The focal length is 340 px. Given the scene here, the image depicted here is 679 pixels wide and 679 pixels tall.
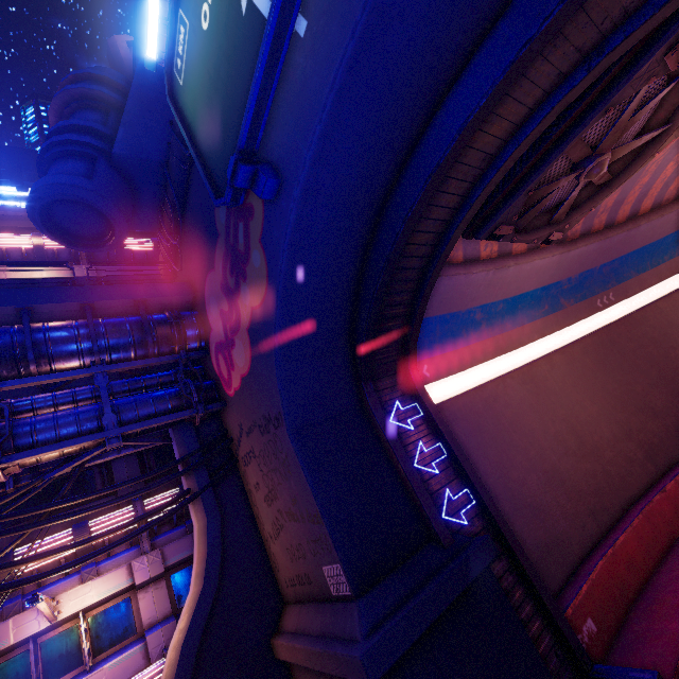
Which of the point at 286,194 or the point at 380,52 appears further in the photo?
the point at 286,194

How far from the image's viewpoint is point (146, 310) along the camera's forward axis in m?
12.6

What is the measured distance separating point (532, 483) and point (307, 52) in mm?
13881

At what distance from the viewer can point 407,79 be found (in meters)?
6.05

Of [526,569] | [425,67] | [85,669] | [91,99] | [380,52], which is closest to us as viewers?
[380,52]

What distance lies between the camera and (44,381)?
988cm

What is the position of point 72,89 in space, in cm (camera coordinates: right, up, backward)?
(-957, 896, -1218)

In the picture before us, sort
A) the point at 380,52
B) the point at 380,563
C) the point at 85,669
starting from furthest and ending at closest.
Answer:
the point at 85,669, the point at 380,563, the point at 380,52

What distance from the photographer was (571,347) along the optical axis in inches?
652

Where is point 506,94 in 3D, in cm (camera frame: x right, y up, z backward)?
(328, 479, -666)

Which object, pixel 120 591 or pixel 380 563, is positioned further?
pixel 120 591

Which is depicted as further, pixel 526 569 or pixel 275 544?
pixel 275 544

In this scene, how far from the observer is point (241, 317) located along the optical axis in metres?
9.83

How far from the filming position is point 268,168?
7172 mm

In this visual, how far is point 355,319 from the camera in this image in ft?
32.2

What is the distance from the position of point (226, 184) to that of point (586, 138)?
9393 mm

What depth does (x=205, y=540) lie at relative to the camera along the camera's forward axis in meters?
10.2

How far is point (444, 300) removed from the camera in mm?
12086

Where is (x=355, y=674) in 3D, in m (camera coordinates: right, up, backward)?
(0.30, -6.09, -6.18)

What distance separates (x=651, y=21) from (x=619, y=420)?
47.8 feet

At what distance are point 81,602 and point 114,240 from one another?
1156 cm

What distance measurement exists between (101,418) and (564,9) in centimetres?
1387

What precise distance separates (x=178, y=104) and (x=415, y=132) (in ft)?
22.9
